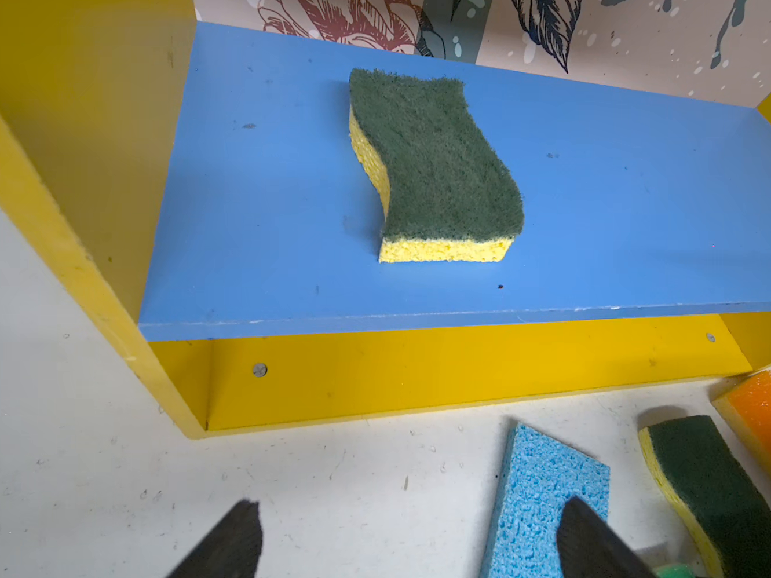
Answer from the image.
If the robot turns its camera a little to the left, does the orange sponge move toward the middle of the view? no
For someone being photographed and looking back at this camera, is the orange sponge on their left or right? left
